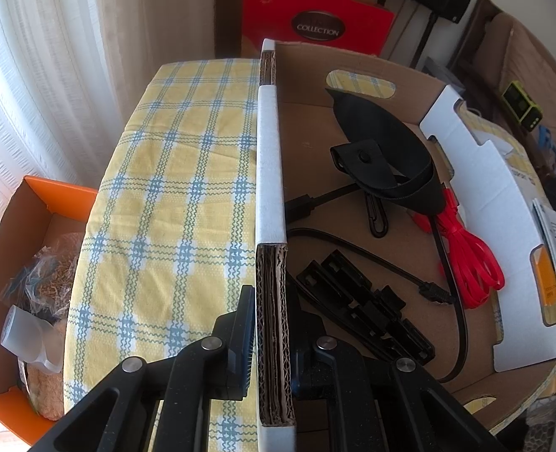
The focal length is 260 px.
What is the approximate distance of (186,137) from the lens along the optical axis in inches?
7.18

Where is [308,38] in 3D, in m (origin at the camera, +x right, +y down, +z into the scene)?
(0.071, -0.410, 0.455)

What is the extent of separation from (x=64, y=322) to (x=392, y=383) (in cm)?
31.6

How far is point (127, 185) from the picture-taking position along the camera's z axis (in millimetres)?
156

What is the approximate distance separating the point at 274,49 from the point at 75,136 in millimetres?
293

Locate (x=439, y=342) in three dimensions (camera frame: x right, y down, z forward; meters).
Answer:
(0.101, 0.072, 0.126)

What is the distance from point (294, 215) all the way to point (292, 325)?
0.251 ft

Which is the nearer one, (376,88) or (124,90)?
(376,88)

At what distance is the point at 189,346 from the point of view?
7.4cm

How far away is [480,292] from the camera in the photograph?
0.118 meters

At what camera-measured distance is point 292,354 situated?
0.074 metres

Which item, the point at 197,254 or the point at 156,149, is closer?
the point at 197,254

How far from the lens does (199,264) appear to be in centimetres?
13.8

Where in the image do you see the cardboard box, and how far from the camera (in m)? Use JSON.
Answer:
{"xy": [269, 192], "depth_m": 0.088}

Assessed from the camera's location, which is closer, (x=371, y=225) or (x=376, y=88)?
(x=371, y=225)

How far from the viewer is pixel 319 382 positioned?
0.216 ft

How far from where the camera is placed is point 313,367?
72 millimetres

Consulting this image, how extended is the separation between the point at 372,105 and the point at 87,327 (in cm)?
23.7
